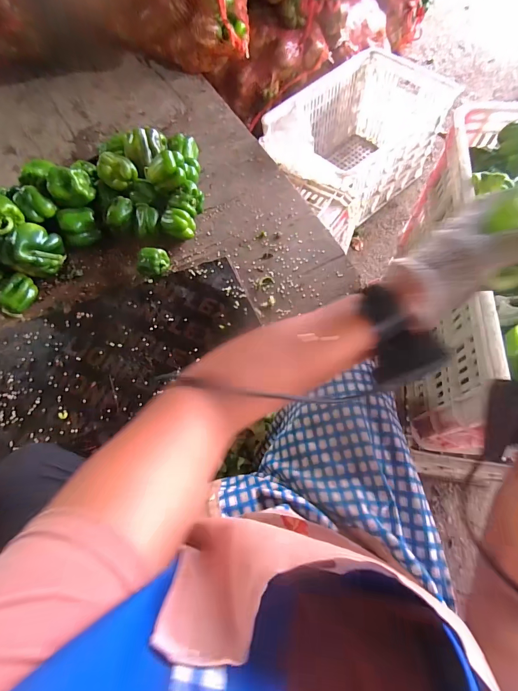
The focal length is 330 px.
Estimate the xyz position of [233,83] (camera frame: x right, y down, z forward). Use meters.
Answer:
(-0.079, -0.815, 1.019)

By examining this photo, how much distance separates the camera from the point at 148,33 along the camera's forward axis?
88.8 centimetres

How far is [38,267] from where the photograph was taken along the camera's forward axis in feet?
2.22

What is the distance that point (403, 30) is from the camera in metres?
1.32

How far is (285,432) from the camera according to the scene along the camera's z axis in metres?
0.50

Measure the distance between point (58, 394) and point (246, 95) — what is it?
3.427ft

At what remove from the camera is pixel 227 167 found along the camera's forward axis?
31.38 inches

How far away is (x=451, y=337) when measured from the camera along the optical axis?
0.48 m

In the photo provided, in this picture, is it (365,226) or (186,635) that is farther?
(365,226)

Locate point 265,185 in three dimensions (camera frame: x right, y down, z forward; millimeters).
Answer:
(16, -374, 764)

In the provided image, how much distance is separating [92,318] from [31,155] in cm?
53.3

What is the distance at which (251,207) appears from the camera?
2.434 ft

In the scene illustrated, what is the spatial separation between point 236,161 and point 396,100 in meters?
0.69

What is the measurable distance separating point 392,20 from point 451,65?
0.985 ft

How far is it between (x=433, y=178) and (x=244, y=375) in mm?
554

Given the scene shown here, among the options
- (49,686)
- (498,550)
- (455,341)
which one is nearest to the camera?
(49,686)

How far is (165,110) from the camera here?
857 mm

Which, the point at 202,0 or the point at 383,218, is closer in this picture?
the point at 202,0

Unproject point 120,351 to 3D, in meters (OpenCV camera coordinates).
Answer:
(-0.262, 0.012, 0.618)

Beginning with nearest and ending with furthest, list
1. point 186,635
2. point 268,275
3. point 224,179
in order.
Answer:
point 186,635 → point 268,275 → point 224,179

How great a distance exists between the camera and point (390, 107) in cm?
112.2

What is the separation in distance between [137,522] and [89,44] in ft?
4.38

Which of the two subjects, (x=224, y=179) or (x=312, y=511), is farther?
(x=224, y=179)
